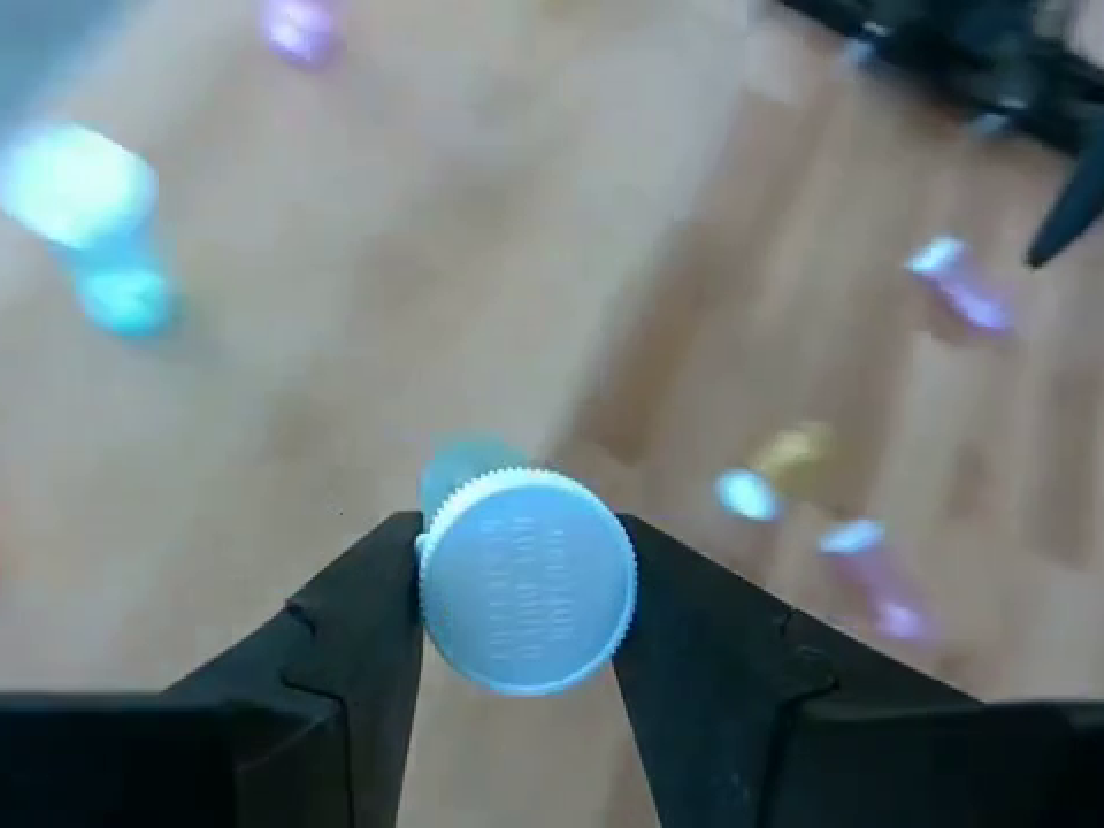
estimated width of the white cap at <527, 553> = 0.025 m
